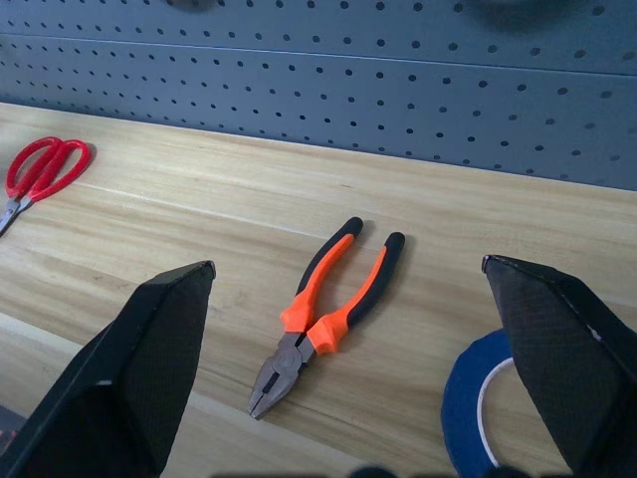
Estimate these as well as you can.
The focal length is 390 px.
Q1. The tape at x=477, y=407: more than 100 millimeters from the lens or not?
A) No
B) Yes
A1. B)

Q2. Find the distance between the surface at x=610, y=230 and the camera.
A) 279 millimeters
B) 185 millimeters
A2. A)

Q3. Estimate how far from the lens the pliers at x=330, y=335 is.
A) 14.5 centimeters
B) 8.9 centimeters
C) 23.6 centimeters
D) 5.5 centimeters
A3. C)

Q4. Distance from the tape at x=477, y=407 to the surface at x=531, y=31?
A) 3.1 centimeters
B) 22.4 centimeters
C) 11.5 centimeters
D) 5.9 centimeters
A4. B)

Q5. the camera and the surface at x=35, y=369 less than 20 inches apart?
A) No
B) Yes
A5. B)

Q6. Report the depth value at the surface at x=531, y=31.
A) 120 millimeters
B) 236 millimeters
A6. B)

